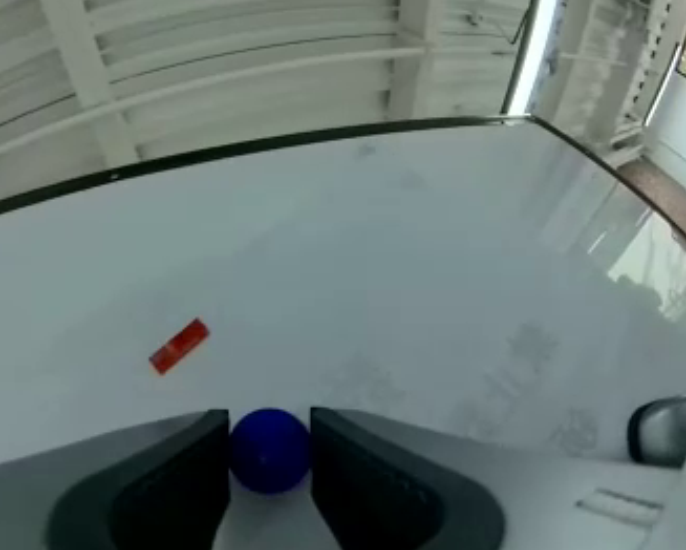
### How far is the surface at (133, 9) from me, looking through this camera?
75.3 cm

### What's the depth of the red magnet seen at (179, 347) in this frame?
12.2 cm

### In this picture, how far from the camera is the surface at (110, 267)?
13.7 cm

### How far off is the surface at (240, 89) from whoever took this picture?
122.1 cm

